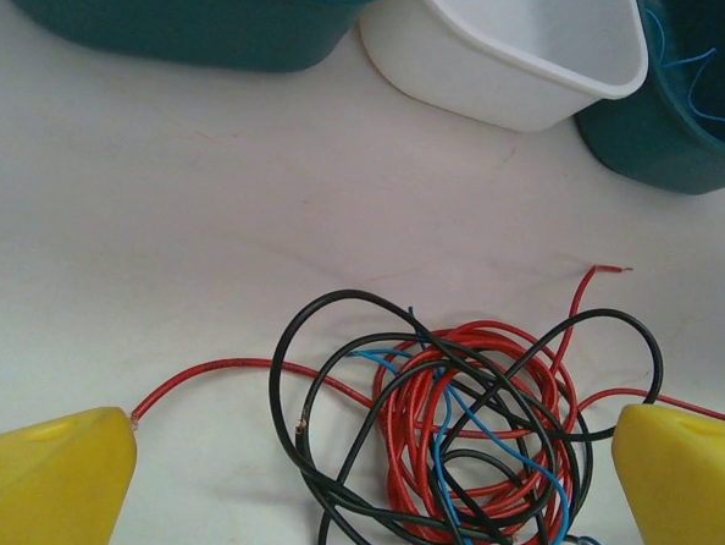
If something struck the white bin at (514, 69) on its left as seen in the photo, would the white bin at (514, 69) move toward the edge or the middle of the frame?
the edge
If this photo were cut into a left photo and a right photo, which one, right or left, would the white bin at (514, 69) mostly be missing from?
left
